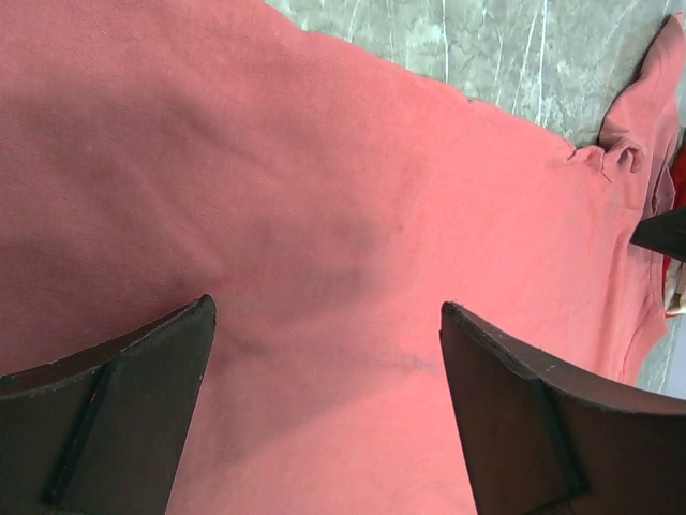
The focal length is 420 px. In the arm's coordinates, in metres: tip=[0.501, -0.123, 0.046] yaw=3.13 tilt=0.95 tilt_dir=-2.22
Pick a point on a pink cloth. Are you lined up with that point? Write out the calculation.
Pink cloth: at (196, 147)
Spot straight below the gripper: (281, 294)
Gap right in the image ≈ -0.034 m
Gap up in the image ≈ 0.057 m
Image right, in the arm's axes = (cos(yaw), sin(yaw)) = (cos(3.13), sin(3.13)) = (-1.000, 0.012)
Image up, in the arm's axes = (-sin(yaw), cos(yaw)) = (-0.012, -1.000)
Move = gap right × image right + gap up × image up = -0.034 × (-1.000, 0.012) + 0.057 × (-0.012, -1.000) = (0.033, -0.057) m
Goal = tip + move = (0.501, -0.123) + (0.033, -0.057) = (0.534, -0.180) m
Length of the move = √(0.033² + (-0.057)²) = 0.066 m
Lined up (within 0.02 m)? 0.066 ≥ 0.02, so no
